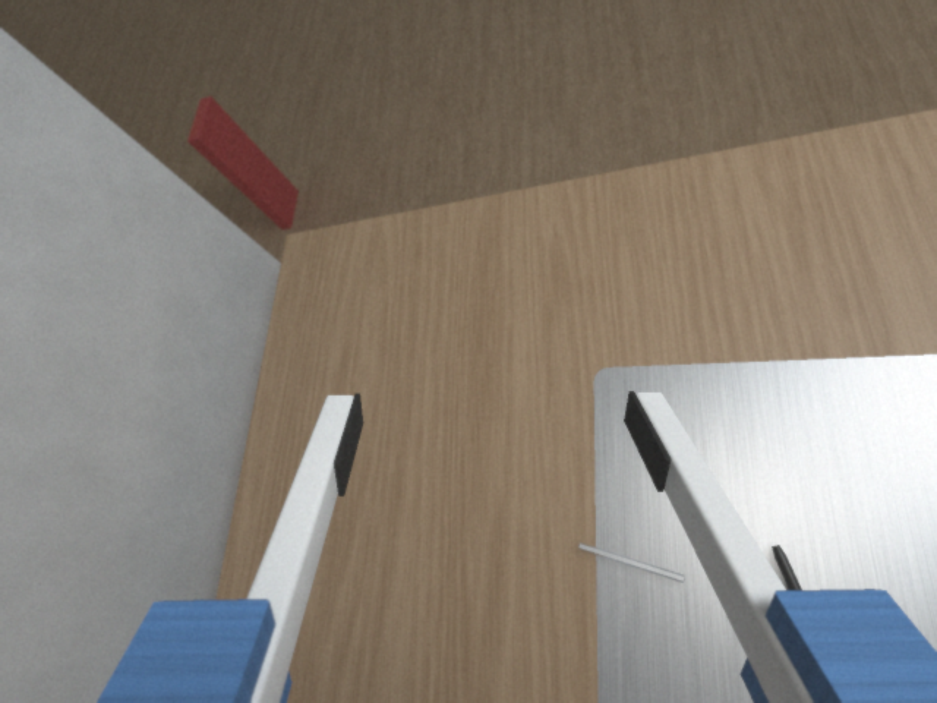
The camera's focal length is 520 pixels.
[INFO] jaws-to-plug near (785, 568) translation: right: 7.7 inches, down: 7.7 inches, forward: 4.0 inches
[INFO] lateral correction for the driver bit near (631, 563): right: 4.3 inches
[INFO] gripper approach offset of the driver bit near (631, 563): 4.9 inches
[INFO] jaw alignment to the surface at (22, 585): left: 12.6 inches, down: 9.4 inches
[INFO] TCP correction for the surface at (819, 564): right: 8.6 inches, down: 7.7 inches
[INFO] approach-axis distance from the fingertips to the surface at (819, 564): 4.0 inches
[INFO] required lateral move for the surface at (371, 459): left
